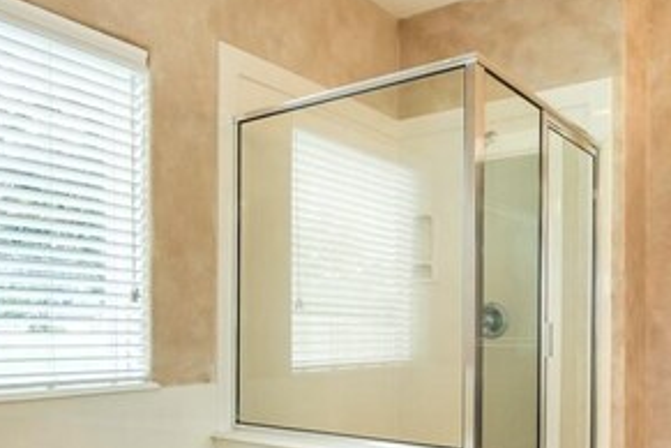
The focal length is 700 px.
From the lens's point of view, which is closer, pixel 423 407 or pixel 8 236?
pixel 8 236

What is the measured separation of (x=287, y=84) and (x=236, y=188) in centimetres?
58

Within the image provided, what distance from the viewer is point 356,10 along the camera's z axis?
11.6 feet

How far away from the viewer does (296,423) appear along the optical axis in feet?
8.20

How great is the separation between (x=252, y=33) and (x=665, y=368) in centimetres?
231

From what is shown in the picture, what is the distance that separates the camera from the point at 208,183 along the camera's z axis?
2.59 meters

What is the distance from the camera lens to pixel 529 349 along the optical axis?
100 inches

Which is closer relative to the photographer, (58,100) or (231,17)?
(58,100)

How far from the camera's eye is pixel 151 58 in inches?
97.0

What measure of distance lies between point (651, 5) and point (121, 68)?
2.44 meters

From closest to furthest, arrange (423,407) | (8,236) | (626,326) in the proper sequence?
(8,236) < (423,407) < (626,326)

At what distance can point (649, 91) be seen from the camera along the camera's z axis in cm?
334

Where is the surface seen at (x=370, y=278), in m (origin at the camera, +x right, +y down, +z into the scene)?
(0.15, 0.24, 3.00)

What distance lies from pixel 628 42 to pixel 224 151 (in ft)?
5.93

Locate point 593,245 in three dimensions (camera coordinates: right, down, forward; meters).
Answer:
(1.13, 0.11, 3.07)

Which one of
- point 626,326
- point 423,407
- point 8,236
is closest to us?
point 8,236

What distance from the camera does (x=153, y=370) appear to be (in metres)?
2.32

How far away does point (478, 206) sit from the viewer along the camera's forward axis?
2232 millimetres

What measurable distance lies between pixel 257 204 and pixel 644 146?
182 cm

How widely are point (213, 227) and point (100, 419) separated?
2.64ft

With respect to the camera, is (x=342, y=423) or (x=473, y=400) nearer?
(x=473, y=400)

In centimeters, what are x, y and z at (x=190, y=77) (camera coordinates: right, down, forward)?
(-52, -50, 259)

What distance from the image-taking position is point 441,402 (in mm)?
2299
